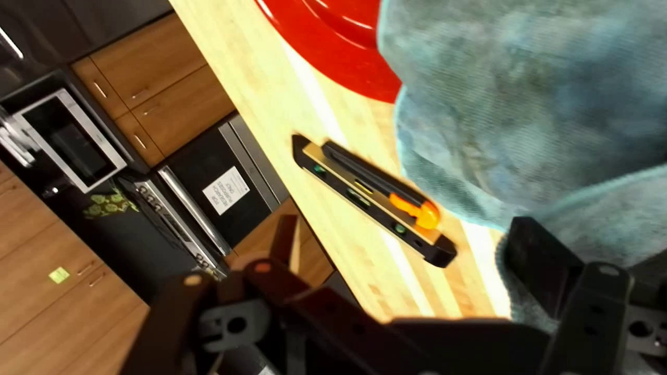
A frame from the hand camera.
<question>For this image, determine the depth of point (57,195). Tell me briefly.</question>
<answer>The distance from the camera to point (57,195) is 2.49 m.</answer>
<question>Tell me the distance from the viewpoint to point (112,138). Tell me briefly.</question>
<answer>The depth of point (112,138) is 2.25 m.</answer>
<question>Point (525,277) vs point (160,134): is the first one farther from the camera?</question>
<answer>No</answer>
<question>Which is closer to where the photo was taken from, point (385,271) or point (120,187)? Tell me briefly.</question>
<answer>Looking at point (385,271) and point (120,187), the camera sits closer to point (385,271).</answer>
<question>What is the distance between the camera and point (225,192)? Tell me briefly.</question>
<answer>Looking through the camera, point (225,192) is about 2.60 m away.</answer>
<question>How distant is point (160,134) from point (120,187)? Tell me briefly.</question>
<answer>The 3D distance between point (120,187) and point (160,134) comes to 0.59 m.</answer>
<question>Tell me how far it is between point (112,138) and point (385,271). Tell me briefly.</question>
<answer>Point (112,138) and point (385,271) sit about 2.22 m from each other.</answer>
